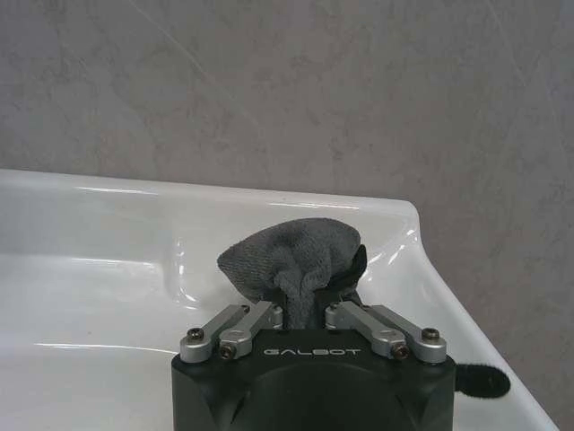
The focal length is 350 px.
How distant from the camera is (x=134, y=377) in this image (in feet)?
0.72

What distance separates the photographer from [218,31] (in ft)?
0.85

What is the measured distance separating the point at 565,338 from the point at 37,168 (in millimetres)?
640

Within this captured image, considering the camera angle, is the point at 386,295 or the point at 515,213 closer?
the point at 386,295

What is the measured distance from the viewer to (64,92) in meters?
0.27

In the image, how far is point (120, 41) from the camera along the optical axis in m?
0.26

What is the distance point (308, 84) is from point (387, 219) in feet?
0.45

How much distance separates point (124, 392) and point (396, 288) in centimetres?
20.6

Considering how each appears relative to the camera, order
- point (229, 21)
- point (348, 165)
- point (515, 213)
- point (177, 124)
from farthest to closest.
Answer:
1. point (515, 213)
2. point (348, 165)
3. point (177, 124)
4. point (229, 21)

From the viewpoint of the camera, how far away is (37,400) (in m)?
0.21

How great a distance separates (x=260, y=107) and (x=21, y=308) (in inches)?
9.29

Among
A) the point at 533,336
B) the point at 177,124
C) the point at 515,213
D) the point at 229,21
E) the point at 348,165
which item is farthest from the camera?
the point at 533,336

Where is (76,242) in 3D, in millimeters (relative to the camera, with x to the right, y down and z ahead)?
(-176, 21, 294)

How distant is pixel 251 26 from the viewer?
0.26 m

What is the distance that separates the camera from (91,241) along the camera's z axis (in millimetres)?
295

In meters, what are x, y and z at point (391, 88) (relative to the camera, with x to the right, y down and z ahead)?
(0.090, -0.108, 0.290)

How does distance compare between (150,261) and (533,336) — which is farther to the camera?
(533,336)

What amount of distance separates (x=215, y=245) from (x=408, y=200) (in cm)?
19.0

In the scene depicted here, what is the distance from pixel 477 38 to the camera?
277 millimetres

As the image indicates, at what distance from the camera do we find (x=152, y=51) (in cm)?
26.1

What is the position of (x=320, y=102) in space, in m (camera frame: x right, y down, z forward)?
(0.031, -0.096, 0.291)

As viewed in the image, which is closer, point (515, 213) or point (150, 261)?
point (150, 261)

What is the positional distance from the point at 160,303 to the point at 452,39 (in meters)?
0.31
